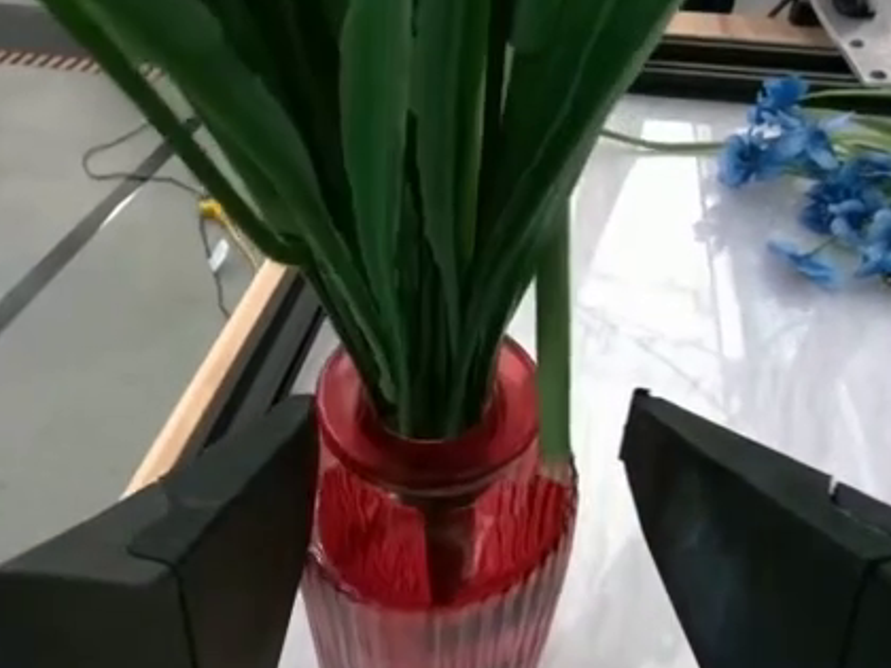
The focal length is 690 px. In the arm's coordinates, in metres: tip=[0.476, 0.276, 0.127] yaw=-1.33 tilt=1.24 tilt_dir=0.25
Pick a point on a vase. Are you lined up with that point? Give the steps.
Vase: pixel (435, 510)
Where the gripper would land, going straight down: below the picture
Error right in the picture ≈ -0.006 m
Error up in the picture ≈ -0.016 m (as if seen from straight overhead; perspective puts the point's pixel above the landing spot)
Picture right, in the arm's axes = (cos(yaw), sin(yaw)) = (cos(-1.33), sin(-1.33)) = (0.238, -0.971)
Picture up, in the arm's axes = (-sin(yaw), cos(yaw)) = (0.971, 0.238)
Move = error right × picture right + error up × picture up = -0.006 × (0.238, -0.971) + (-0.016) × (0.971, 0.238) = (-0.017, 0.002) m
New position = tip + move = (0.476, 0.276) + (-0.017, 0.002) = (0.459, 0.278) m
Distance to move = √((-0.017)² + 0.002²) = 0.017 m
Lined up (within 0.02 m)? 0.017 < 0.02, so yes
